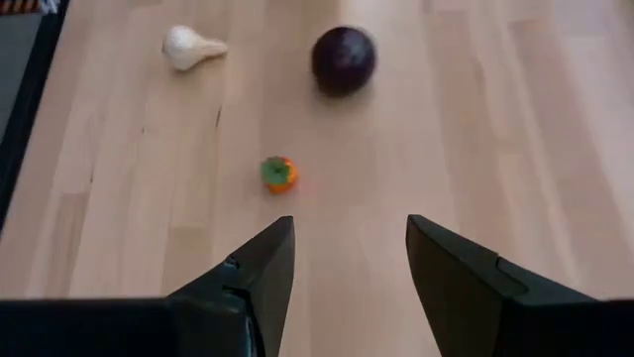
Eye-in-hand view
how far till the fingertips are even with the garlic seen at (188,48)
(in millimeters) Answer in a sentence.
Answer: The forward distance from the fingertips along the approach axis to the garlic seen at (188,48) is 297 millimeters.
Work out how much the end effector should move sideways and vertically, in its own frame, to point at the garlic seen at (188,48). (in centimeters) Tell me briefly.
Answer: It's 15.5 centimeters to the left and 6.7 centimeters up.
